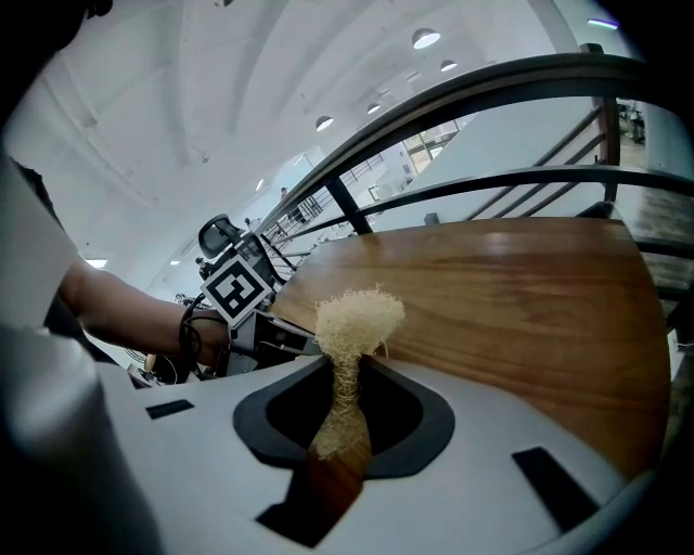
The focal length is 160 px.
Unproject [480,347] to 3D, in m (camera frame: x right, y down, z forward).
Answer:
(0.174, 0.091, 0.161)

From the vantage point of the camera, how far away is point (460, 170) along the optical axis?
1287 mm

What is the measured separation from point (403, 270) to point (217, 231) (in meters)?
1.02

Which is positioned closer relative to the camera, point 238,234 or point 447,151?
point 238,234

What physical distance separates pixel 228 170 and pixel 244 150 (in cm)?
70.3

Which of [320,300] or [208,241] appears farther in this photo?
[208,241]

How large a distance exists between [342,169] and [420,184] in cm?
168.7

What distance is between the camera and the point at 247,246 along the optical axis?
39.92 inches

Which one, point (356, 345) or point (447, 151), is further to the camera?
point (447, 151)

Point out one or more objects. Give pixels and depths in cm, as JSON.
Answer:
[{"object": "loofah scrubber", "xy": [359, 320], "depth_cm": 10.1}]

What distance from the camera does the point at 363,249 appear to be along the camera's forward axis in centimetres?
50.3

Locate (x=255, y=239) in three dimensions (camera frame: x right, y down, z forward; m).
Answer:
(-0.646, -0.266, 1.098)

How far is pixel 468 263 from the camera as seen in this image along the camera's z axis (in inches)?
9.81

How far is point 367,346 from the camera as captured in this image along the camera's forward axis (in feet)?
0.32

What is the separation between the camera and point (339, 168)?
1.605 ft

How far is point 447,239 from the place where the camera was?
31.9 centimetres

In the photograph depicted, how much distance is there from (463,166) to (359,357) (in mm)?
2010

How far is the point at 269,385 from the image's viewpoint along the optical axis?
63 mm
